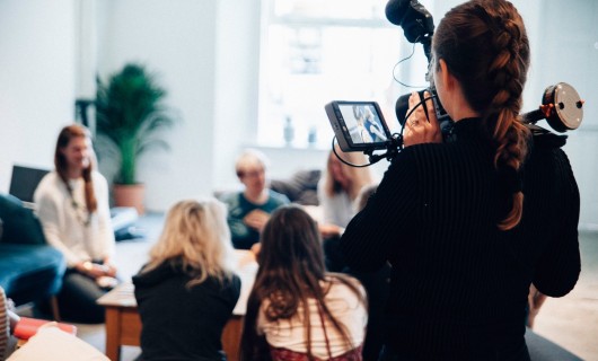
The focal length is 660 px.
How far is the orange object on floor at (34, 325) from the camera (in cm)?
171.3
